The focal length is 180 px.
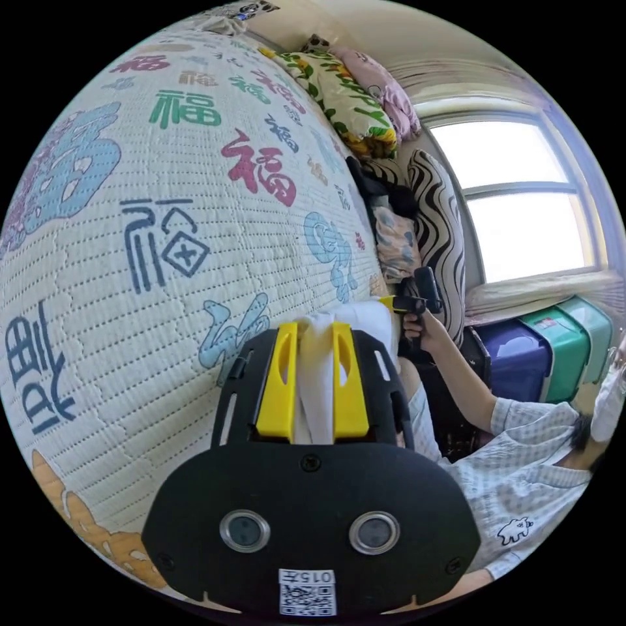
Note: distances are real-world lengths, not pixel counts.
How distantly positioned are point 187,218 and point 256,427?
15.1 cm

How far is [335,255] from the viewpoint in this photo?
29.6 cm

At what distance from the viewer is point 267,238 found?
17.7 centimetres

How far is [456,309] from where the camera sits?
0.606 m

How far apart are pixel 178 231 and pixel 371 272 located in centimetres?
43.9

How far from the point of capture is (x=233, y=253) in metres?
0.143

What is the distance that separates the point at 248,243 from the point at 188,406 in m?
0.145

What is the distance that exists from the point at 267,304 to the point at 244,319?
30mm

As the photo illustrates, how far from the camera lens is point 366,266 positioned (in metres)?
0.439

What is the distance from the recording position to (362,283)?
390mm

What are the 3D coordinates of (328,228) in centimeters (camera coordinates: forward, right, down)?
(29.1, 2.0, -15.5)

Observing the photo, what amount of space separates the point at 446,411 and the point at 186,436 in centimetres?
96.8

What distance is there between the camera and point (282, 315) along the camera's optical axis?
0.604 feet

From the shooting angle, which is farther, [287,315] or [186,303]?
[287,315]

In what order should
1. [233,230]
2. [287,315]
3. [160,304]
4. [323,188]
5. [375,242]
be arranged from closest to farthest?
1. [160,304]
2. [233,230]
3. [287,315]
4. [323,188]
5. [375,242]

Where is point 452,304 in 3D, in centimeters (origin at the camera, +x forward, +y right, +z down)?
(59.9, 53.1, -5.9)

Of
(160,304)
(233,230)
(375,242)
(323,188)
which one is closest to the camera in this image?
(160,304)

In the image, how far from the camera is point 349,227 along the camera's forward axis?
0.382 m

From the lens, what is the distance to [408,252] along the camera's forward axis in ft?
1.927

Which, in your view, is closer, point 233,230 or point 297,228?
point 233,230

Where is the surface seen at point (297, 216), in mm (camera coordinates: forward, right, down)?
(221, -26, -136)

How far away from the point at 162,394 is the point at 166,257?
92mm

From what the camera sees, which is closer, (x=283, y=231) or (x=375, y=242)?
(x=283, y=231)
